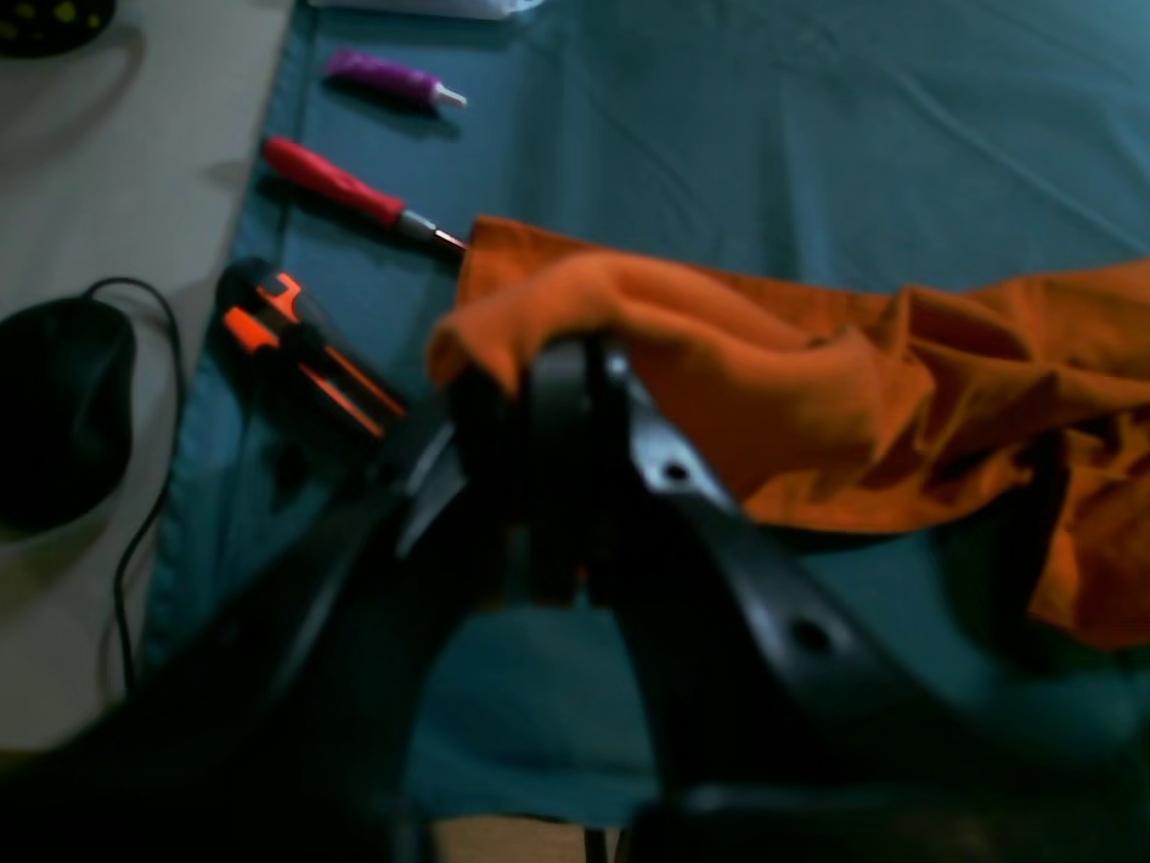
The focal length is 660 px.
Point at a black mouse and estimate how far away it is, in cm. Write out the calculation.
Position in the image: (45, 435)
Edges: (47, 303), (47, 528)
Size in the image = 528 - 303 = 225 px
Real size ≈ 10.0 cm
Depth = focal length · real size / size in the image = 660 · 10.0 / 225 = 29.3 cm
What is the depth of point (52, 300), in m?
0.305
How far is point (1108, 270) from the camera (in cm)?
33.0
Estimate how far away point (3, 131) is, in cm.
36.5
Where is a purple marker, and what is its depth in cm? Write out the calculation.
Position in the image: (359, 68)
Edges: (330, 59), (465, 103)
Size in the image = √((465 - 330)² + (103 - 59)²) = 142 px
Real size ≈ 8.4 cm
Depth = focal length · real size / size in the image = 660 · 8.4 / 142 = 39.0 cm
